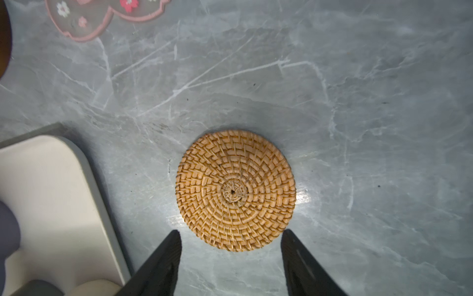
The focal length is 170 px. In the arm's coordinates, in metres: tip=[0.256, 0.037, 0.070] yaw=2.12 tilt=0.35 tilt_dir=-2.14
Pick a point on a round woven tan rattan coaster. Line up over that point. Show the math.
Round woven tan rattan coaster: at (235, 185)
Where the gripper would land: (238, 195)
Gap right in the image ≈ -0.002 m
Gap up in the image ≈ 0.008 m
Image right, in the arm's axes = (cos(yaw), sin(yaw)) = (cos(2.12), sin(2.12)) = (-0.522, 0.853)
Image up, in the arm's axes = (-sin(yaw), cos(yaw)) = (-0.853, -0.522)
Move = gap right * image right + gap up * image up = -0.002 * (-0.522, 0.853) + 0.008 * (-0.853, -0.522) = (-0.006, -0.006) m
Target = tip + move = (0.256, 0.037) + (-0.006, -0.006) = (0.250, 0.031) m
Distance to move = sqrt((-0.006)^2 + (-0.006)^2) = 0.008 m
Already lined up (within 0.02 m)? 0.008 < 0.02, so yes
